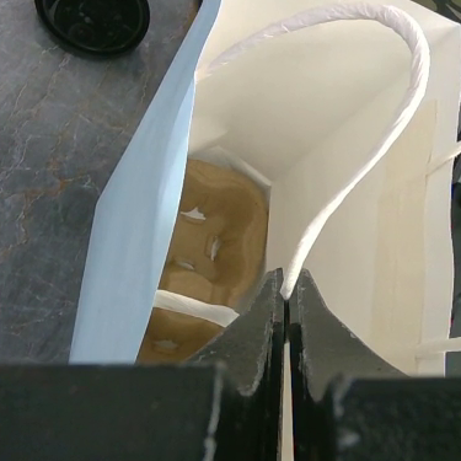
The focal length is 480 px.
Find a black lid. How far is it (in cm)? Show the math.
Location: (94, 9)
Opposite edges: (36, 6), (148, 6)
Apparent size = 148 - 36 = 112 px
True size ~ 8.8 cm
Depth = focal length * true size / apparent size = 480 * 8.8 / 112 = 37.7 cm
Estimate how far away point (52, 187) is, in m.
0.373
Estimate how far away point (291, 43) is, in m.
0.229
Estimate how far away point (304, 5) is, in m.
0.198
